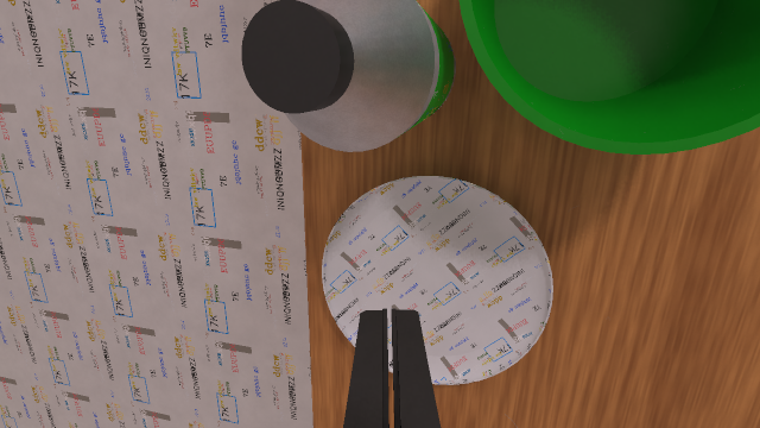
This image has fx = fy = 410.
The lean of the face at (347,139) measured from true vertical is 32 degrees.
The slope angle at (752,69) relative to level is 83 degrees.
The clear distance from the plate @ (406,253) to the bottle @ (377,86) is 3.5 cm.
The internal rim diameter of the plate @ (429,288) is 16.8 cm.
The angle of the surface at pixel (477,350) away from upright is 83 degrees.
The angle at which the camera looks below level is 67 degrees.
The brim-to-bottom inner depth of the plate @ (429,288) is 1.0 cm.
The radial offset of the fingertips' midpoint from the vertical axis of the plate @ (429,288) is 8.9 cm.
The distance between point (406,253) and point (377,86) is 18.7 cm.
